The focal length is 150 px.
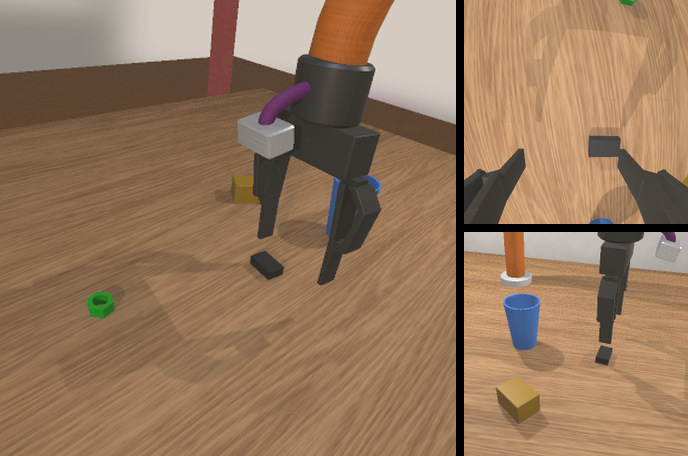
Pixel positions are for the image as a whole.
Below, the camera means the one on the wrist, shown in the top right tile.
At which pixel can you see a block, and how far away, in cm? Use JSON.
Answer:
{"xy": [604, 146], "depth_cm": 18.4}

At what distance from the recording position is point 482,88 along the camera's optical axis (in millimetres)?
194

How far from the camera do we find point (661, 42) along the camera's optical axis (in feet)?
0.593

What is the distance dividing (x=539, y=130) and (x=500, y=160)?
0.083 meters

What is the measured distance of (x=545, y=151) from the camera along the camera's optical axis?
0.666ft

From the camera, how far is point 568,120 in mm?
197

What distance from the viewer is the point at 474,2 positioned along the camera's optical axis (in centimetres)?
17.6

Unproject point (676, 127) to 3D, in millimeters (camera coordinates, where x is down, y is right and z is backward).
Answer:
(21, 150, -195)

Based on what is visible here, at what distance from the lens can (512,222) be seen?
22.4cm

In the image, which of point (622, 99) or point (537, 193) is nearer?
point (622, 99)

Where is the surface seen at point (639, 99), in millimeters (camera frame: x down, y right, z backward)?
(-17, 84, -192)

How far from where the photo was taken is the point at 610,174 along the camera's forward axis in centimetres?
20.6

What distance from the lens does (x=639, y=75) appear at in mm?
188

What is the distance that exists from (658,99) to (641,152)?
0.257 ft

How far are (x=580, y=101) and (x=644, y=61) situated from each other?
10.2 centimetres

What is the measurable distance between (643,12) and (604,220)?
32.9 cm
